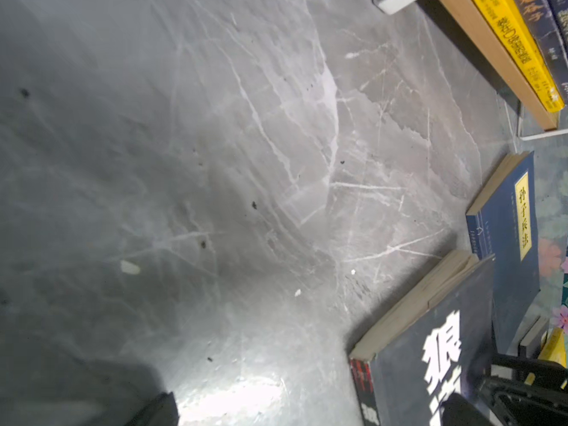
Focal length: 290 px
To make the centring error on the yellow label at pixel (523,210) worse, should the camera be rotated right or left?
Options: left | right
left
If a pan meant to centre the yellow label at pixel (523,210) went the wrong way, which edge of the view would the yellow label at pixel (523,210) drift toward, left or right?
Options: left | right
right
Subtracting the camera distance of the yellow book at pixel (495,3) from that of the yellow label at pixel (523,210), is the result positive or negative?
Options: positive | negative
positive
